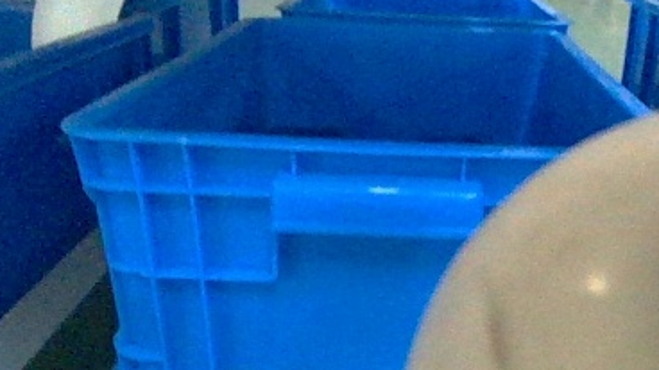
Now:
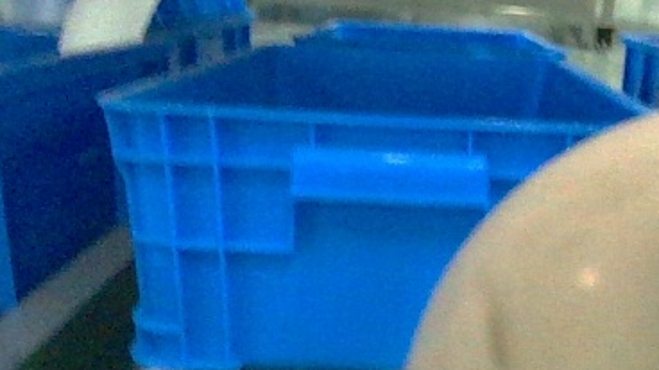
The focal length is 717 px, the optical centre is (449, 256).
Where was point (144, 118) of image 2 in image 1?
[113, 146]
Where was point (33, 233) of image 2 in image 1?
[7, 246]
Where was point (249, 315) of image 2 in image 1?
[234, 341]
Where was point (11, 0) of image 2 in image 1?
out of view
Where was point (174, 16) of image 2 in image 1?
out of view
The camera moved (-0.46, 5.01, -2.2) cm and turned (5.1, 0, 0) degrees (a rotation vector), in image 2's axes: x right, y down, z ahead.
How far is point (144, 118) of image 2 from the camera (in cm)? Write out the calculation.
Same point in image 1: (113, 146)
Lens distortion: small
With the camera's turn undone = (113, 146) rotated by (-5.1, 0, 0) degrees = (116, 211)
Parallax in y = 211 - 118 = 93 px
Pixels from centre = 211 - 256 = -45 px
Depth = (focal length * move down - pixels from centre * move ahead) / parallax = (717 * 5.01 - (-45) * (-2.2)) / 93 = (3592.17 - 99) / 93 = 3493.17 / 93 = 37.6 cm
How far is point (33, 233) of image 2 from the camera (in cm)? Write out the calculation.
Same point in image 1: (7, 246)
Lens distortion: small
With the camera's turn undone = (7, 246) rotated by (-5.1, 0, 0) degrees = (6, 310)
Parallax in y = 310 - 233 = 77 px
Pixels from centre = 310 - 256 = 54 px
Depth = (focal length * move down - pixels from centre * move ahead) / parallax = (717 * 5.01 - 54 * (-2.2)) / 77 = (3592.17 - (-118.8)) / 77 = 3710.97 / 77 = 48.2 cm
